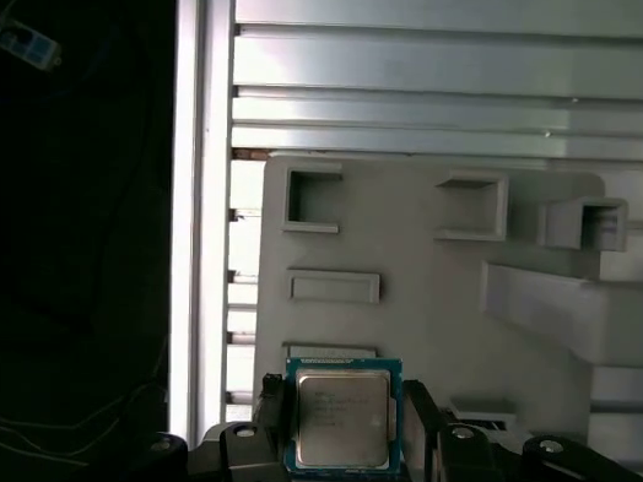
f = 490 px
shallower of pixel x=437, y=449 and the grey fixture plate at x=425, y=261 ... pixel x=437, y=449
range to the cpu at x=342, y=418 (mm) ... 154
depth at pixel x=199, y=454 (mm) ... 111
